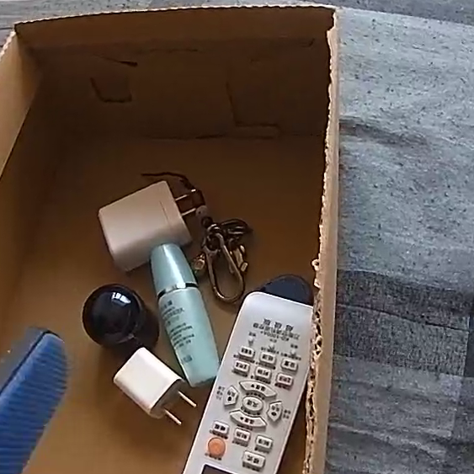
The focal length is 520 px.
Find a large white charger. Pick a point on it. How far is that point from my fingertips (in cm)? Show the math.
Where the fingertips would meet: pixel (287, 325), depth ≈ 12.9 cm
Large white charger: pixel (146, 226), depth ≈ 30.7 cm
Ahead = object depth - fingertip depth = 30.7 - 12.9 = 17.8 cm
Right of the fingertips ≈ -8.4 cm
Down from the fingertips ≈ -1.0 cm
Straight-line distance = √(ahead² + right² + down²) = √(17.8² + (-8.4)² + (-1.0)²) = 19.7 cm
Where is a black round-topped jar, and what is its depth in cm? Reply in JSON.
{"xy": [118, 316], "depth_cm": 26.9}
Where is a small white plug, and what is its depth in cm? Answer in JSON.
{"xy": [147, 381], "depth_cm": 25.6}
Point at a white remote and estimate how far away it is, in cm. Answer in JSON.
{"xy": [251, 407], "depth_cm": 25.0}
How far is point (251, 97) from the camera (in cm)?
34.3
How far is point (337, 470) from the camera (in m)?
0.247
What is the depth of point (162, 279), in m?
0.292
